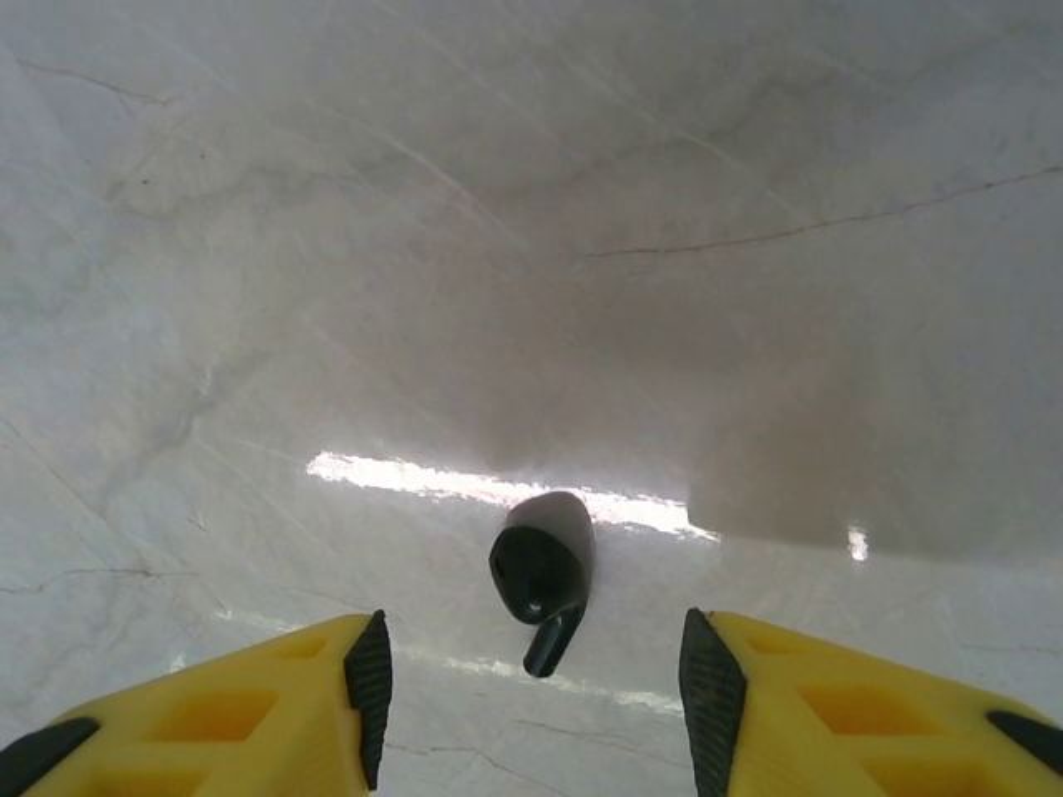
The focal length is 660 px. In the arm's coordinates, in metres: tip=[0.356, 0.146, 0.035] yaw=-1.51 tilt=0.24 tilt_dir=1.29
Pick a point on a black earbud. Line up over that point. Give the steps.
Black earbud: at (542, 573)
Going straight down, the gripper lands at: (553, 583)
Error right in the image ≈ -0.002 m
Error up in the image ≈ 0.001 m
Image right, in the arm's axes = (cos(yaw), sin(yaw)) = (cos(-1.51), sin(-1.51)) = (0.061, -0.998)
Image up, in the arm's axes = (-sin(yaw), cos(yaw)) = (0.998, 0.061)
Move = error right · image right + error up · image up = -0.002 · (0.061, -0.998) + 0.001 · (0.998, 0.061) = (0.001, 0.002) m
Target = tip + move = (0.356, 0.146) + (0.001, 0.002) = (0.357, 0.148) m
Distance to move = √(0.001² + 0.002²) = 0.002 m
Lined up to begin with (within 0.02 m)? 0.002 < 0.02, so yes
